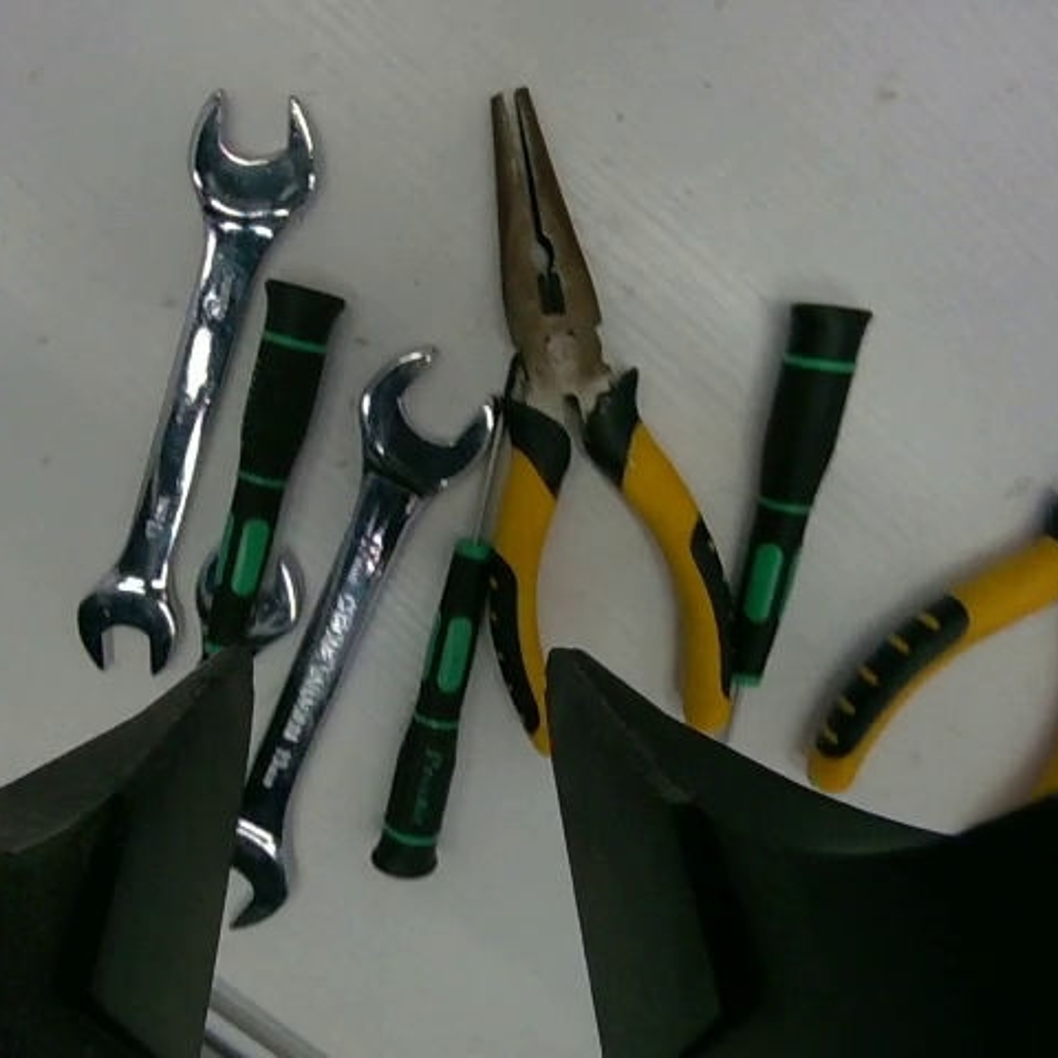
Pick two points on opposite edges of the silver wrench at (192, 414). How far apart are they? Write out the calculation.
True size ≈ 12.7 cm
Edges: (140, 628), (254, 159)
Size in the image = √((254 - 140)² + (628 - 159)²) = 483 px
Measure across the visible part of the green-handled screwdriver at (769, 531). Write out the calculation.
True size ≈ 9.3 cm
Edges: (731, 671), (832, 307)
Size in the image = √((832 - 731)² + (671 - 307)²) = 378 px
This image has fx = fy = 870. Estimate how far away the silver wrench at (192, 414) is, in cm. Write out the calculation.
Distance = focal length · true size / size in the image = 870 · 12.7 / 483 = 22.9 cm
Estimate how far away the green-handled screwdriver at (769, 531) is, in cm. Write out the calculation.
Distance = focal length · true size / size in the image = 870 · 9.3 / 378 = 21.4 cm
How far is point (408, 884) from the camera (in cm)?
26.3
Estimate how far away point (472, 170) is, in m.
0.21
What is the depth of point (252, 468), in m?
0.22
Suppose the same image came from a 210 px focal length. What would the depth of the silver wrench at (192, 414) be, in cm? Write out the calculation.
Distance = focal length · true size / size in the image = 210 · 12.7 / 483 = 5.5 cm
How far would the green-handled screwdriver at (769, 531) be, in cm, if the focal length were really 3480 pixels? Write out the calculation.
Distance = focal length · true size / size in the image = 3480 · 9.3 / 378 = 85.6 cm
